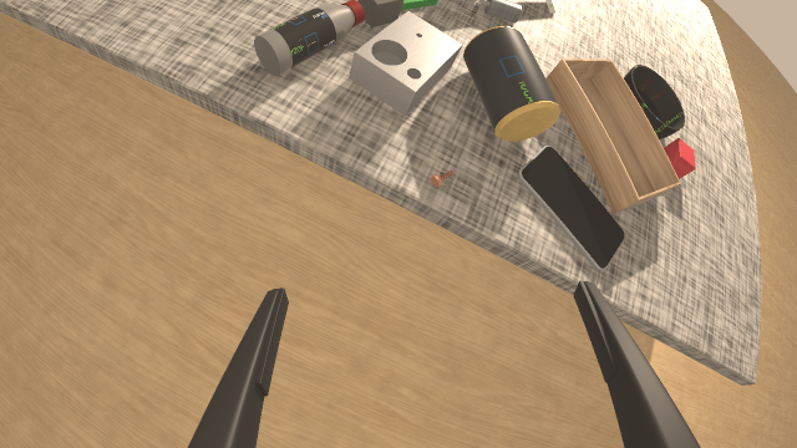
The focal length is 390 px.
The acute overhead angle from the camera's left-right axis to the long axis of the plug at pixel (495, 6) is 4 deg.
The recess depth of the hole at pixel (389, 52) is 2 centimeters.
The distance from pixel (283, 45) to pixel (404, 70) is 12 centimeters.
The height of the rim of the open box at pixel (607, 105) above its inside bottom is 4 centimeters.
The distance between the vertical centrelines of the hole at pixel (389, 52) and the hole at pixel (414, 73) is 3 centimeters.
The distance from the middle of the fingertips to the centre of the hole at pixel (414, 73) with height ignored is 24 centimeters.
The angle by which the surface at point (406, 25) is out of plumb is 90 deg.
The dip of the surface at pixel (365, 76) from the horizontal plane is 90 deg.
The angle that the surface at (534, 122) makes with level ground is 90 deg.
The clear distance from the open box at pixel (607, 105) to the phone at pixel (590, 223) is 1 centimeter.
